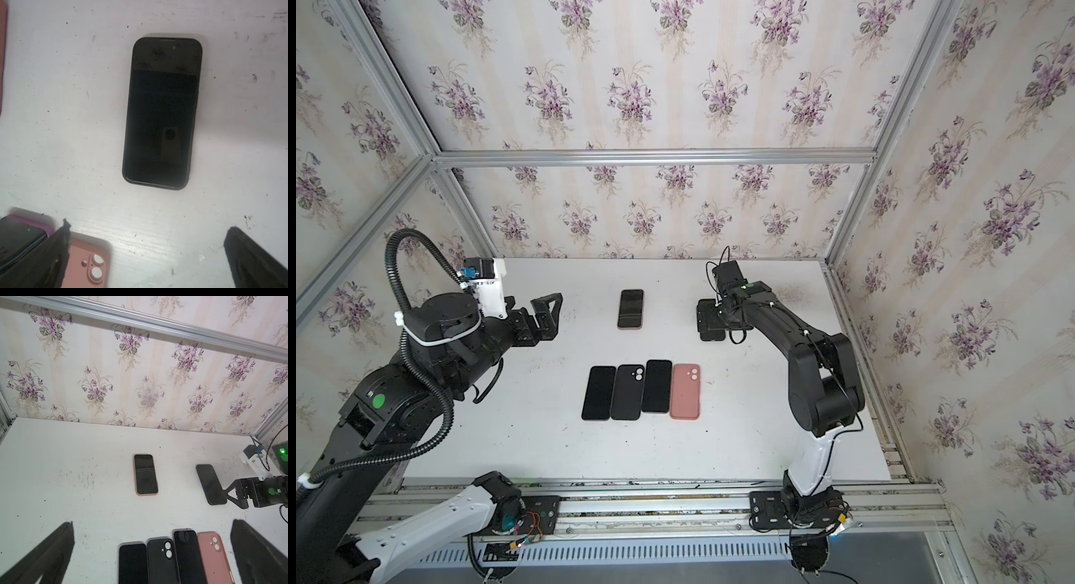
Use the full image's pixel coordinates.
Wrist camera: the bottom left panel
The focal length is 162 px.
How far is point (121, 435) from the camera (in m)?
0.668
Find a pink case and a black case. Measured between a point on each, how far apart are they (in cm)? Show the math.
Pink case: pixel (146, 474), depth ≈ 56.3 cm
Black case: pixel (210, 483), depth ≈ 60.4 cm
Gap in the image plane ≈ 24.4 cm
Depth gap = 60.4 - 56.3 = 4.1 cm
Total distance = √(gap in the image plane² + depth gap²) = √(24.4² + 4.1²) = 24.7 cm
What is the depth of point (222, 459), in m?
0.715
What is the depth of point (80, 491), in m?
0.486
